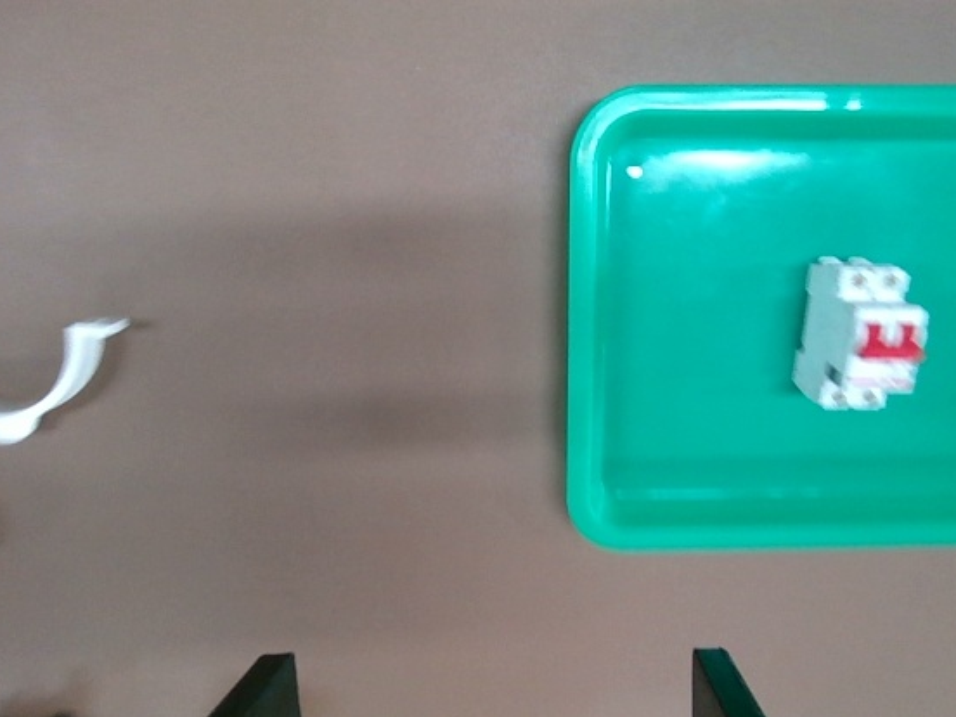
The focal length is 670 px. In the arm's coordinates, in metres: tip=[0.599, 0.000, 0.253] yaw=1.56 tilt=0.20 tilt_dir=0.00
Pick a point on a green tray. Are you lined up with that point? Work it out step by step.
Green tray: at (710, 191)
Going straight down, the gripper lands at: (515, 382)
Offset right in the image: about 0.112 m
Offset up in the image: about 0.110 m
Image right, in the arm's axes = (cos(yaw), sin(yaw)) = (cos(1.56), sin(1.56)) = (0.011, 1.000)
Image up, in the arm's axes = (-sin(yaw), cos(yaw)) = (-1.000, 0.011)
Move = offset right * image right + offset up * image up = 0.112 * (0.011, 1.000) + 0.110 * (-1.000, 0.011) = (-0.109, 0.113) m
New position = tip + move = (0.599, 0.000) + (-0.109, 0.113) = (0.490, 0.113) m
Distance to move = sqrt((-0.109)^2 + 0.113^2) = 0.157 m
Lined up (within 0.02 m)? 0.157 >= 0.02, so no
